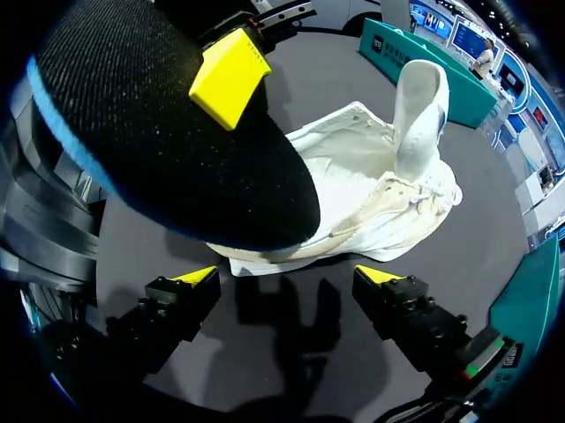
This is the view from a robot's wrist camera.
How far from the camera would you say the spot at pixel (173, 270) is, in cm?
17.1 centimeters
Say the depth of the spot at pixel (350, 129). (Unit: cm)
12.1 centimeters
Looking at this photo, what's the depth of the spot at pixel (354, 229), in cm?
10.1 centimeters
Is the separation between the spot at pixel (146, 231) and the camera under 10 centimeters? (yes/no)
no
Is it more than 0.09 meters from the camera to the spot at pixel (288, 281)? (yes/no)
yes
